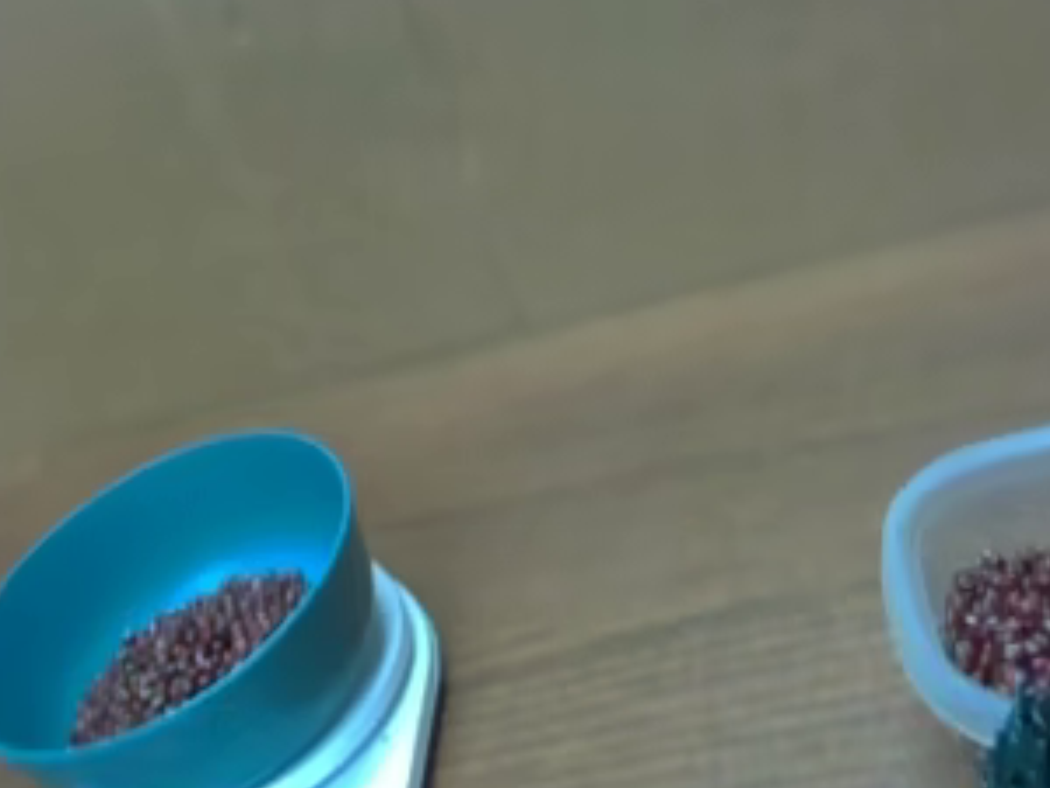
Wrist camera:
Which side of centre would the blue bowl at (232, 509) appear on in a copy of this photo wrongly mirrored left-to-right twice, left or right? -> Left.
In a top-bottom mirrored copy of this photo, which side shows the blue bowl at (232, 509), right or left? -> Left.
